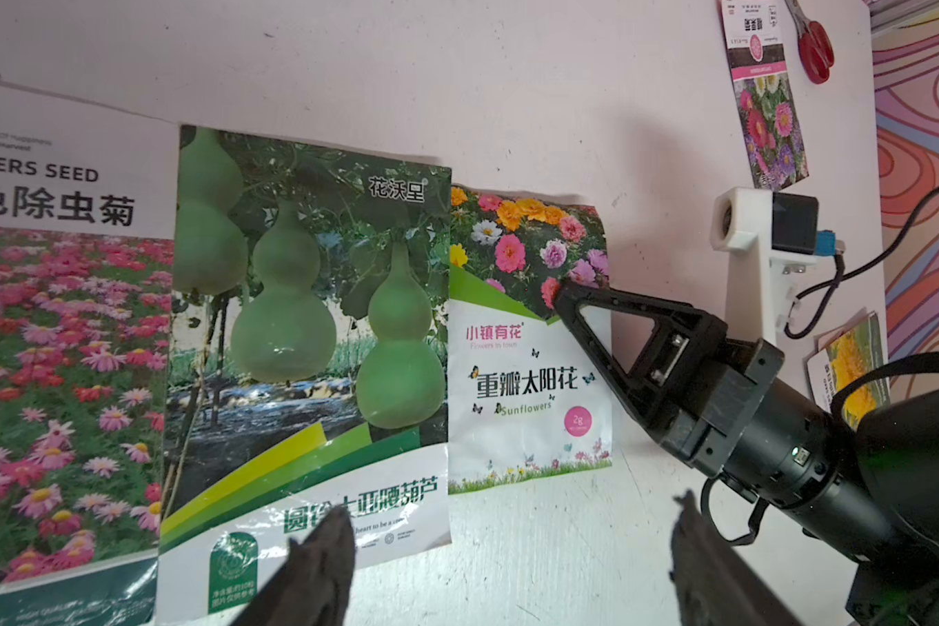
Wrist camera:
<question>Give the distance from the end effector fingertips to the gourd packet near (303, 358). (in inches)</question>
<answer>~5.3 in</answer>
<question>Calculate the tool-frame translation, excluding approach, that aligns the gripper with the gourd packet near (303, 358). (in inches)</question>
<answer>left 3.4 in, then down 1.2 in</answer>
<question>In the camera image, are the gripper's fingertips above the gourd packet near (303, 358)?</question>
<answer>no</answer>
